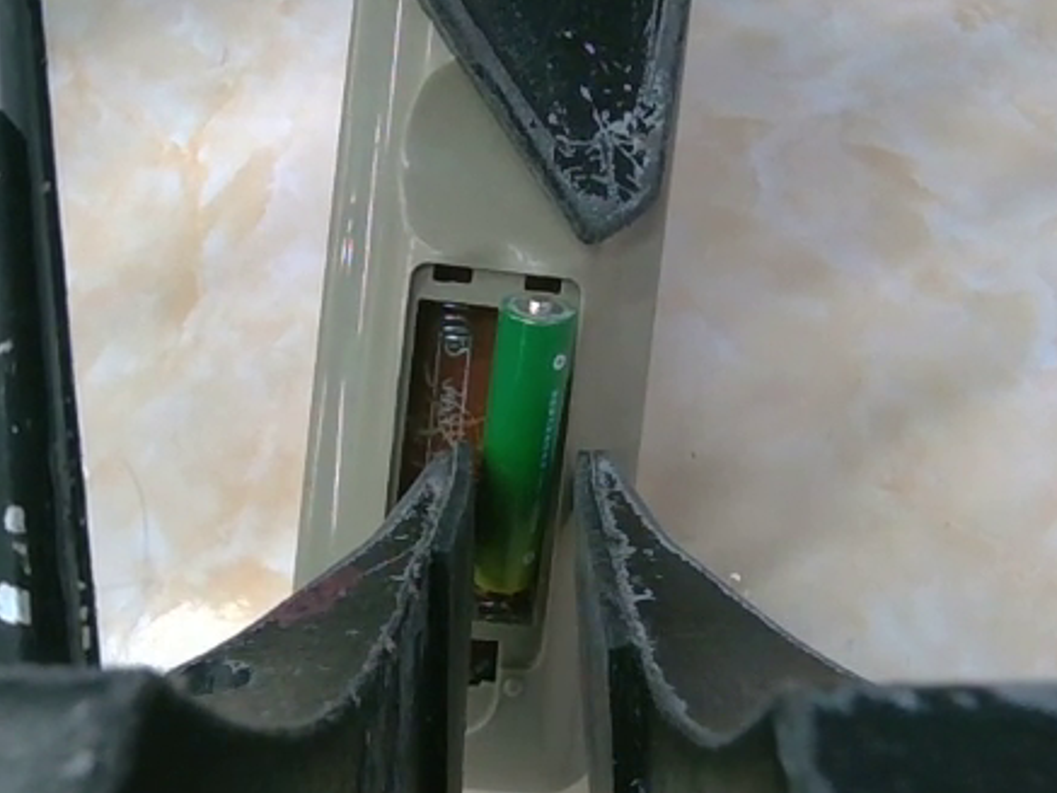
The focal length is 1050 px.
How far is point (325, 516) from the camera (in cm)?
15.2
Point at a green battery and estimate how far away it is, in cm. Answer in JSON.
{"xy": [538, 320], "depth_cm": 14.1}
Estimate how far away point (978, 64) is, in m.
0.230
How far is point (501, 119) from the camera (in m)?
0.138
